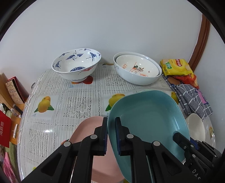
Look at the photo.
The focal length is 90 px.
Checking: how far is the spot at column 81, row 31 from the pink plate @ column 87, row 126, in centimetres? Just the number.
36.2
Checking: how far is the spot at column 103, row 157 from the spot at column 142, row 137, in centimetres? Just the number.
10.0
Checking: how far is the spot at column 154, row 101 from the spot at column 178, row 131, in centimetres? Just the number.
8.3
